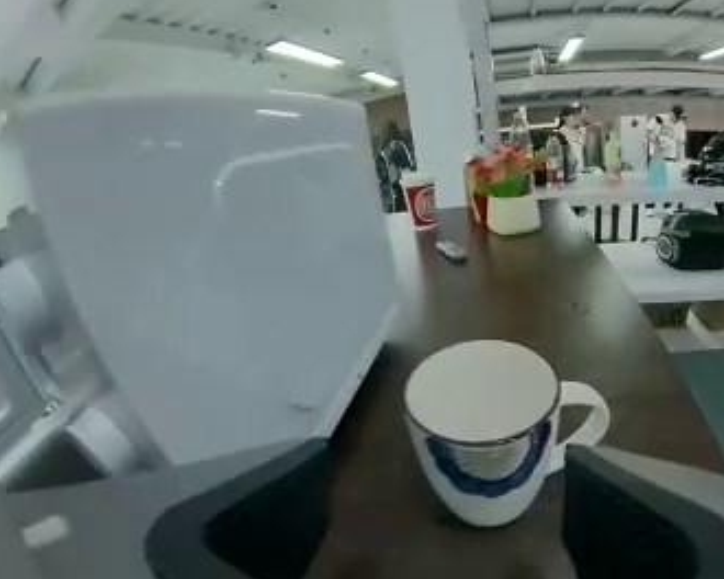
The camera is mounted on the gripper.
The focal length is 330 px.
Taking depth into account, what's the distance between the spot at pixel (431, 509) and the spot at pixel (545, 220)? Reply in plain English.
I get 66.4 cm.

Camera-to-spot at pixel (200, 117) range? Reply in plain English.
Maybe 15.3 cm.

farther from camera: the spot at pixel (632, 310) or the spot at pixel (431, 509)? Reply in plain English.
The spot at pixel (632, 310) sits farther back.

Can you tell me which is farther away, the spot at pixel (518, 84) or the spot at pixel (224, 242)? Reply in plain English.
I'd go with the spot at pixel (518, 84).

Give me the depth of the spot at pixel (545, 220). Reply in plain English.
Roughly 64.9 cm.

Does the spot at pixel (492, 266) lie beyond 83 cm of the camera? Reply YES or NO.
NO.

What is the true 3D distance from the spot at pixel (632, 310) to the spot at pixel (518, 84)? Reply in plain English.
The distance is about 97.8 cm.

